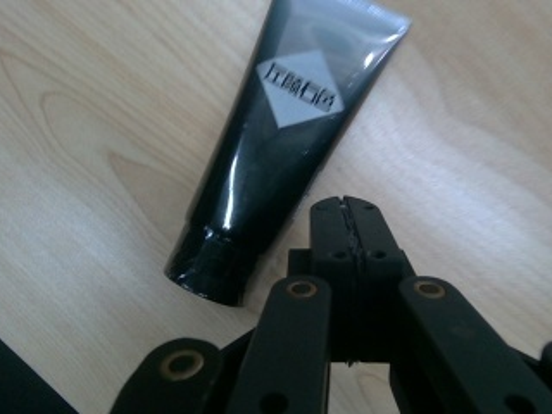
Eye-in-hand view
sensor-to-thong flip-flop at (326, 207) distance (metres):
not found
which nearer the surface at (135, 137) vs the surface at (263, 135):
surface at (263, 135)
